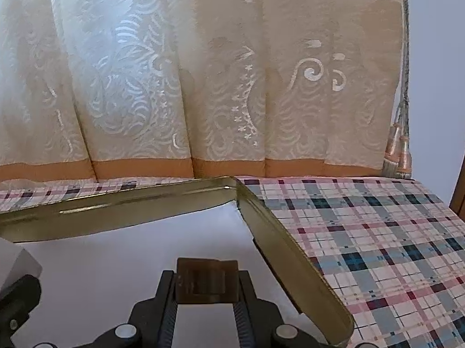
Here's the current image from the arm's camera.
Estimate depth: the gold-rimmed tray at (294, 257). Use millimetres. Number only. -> 183
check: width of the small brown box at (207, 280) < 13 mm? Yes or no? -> no
